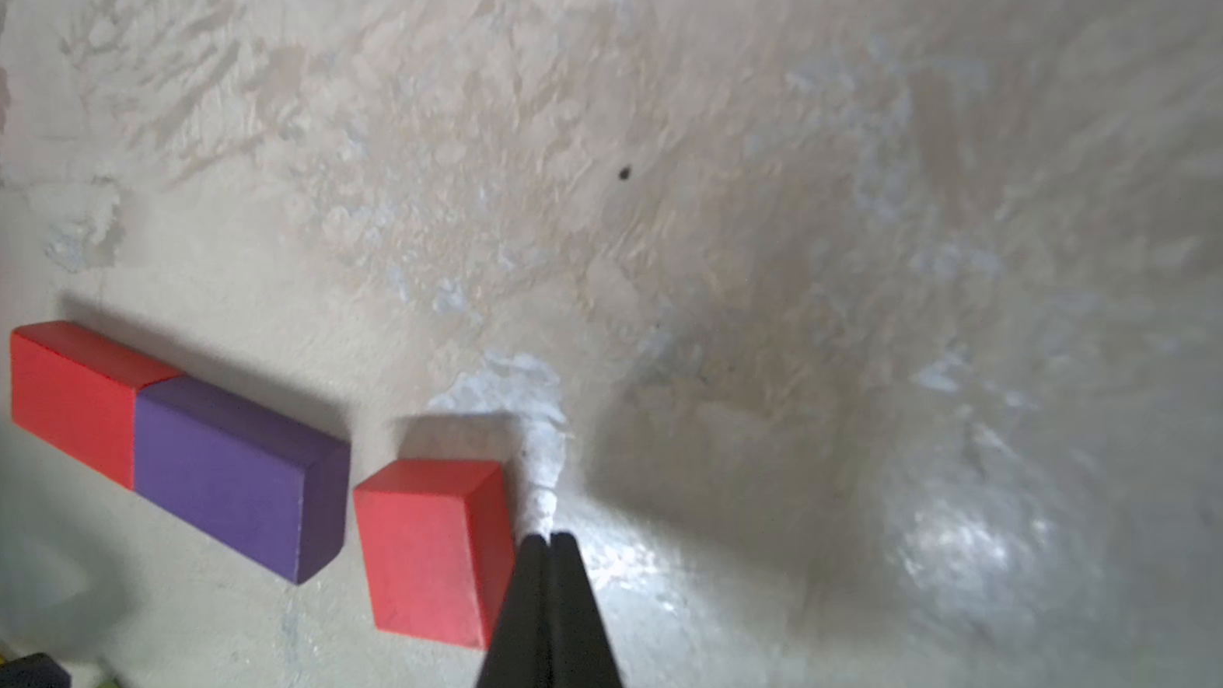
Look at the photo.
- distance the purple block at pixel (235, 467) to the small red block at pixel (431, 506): 5.8 cm.
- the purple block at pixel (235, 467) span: 6.4 cm.
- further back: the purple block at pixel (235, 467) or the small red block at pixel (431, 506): The purple block.
